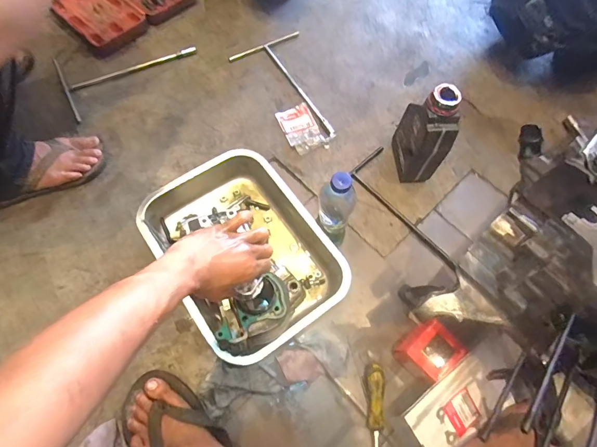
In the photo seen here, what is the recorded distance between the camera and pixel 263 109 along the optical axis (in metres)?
0.908

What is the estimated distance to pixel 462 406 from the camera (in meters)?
0.620

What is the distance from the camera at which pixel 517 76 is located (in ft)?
3.429

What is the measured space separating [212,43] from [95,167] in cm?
45.5

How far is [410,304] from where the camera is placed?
73.1 centimetres

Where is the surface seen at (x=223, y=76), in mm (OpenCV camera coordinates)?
(-187, -369, 951)

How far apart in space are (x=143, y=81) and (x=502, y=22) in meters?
0.942

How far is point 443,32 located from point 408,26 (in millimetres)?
103

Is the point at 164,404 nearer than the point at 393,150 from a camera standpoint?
Yes

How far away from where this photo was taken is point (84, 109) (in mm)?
876

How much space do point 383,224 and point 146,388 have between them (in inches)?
20.82

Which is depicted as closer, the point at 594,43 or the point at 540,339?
the point at 540,339

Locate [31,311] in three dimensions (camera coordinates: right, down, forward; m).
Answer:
(-0.482, 0.159, 0.686)

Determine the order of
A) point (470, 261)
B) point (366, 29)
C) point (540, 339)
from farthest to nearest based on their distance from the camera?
point (366, 29) > point (470, 261) > point (540, 339)

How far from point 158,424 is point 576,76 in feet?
4.196

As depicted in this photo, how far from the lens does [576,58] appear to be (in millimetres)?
990

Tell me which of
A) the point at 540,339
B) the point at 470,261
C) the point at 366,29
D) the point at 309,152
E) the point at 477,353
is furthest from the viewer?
the point at 366,29

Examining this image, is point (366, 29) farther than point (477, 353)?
Yes

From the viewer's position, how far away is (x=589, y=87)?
1058mm

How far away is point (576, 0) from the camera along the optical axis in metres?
0.879

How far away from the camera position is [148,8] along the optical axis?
0.994 meters

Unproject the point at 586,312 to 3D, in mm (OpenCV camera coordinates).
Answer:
(308, 95, 405)

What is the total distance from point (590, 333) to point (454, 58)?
2.862 ft
